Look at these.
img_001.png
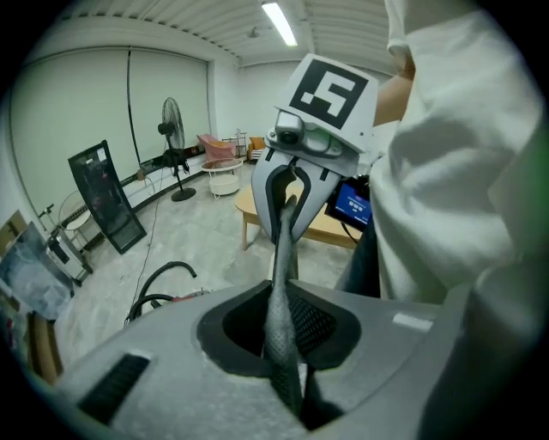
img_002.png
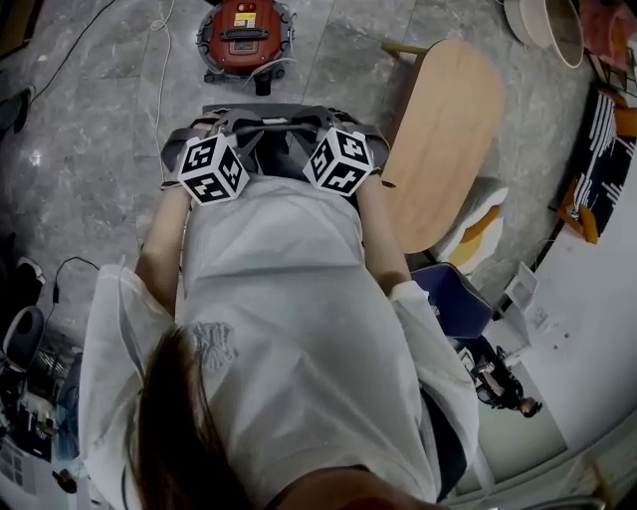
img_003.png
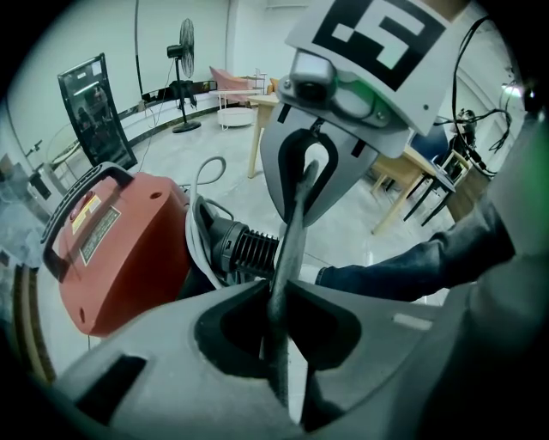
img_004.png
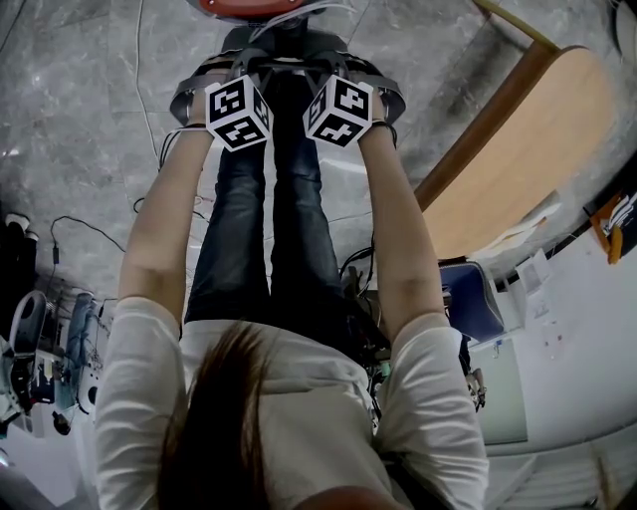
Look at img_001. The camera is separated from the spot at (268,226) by 160 millimetres.
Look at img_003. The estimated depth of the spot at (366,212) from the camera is 769 millimetres.
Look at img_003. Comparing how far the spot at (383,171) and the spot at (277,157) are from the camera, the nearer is the spot at (277,157).
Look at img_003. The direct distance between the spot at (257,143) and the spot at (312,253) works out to 647 millimetres.
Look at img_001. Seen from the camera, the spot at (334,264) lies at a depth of 1013 millimetres.
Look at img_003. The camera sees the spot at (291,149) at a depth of 124 millimetres.
